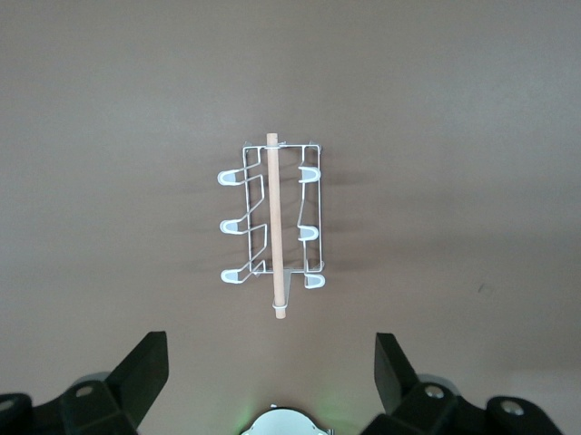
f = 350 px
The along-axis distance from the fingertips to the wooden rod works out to 29 cm.
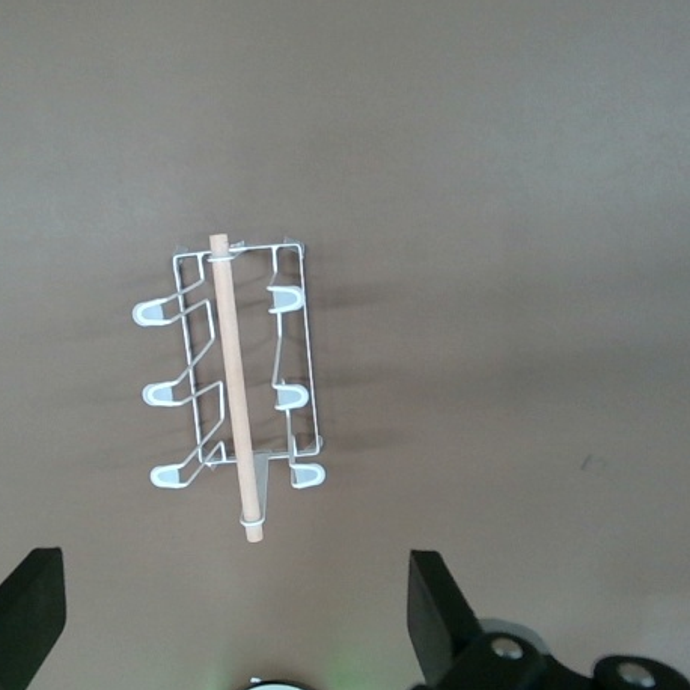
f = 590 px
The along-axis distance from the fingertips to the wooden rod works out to 28 cm.
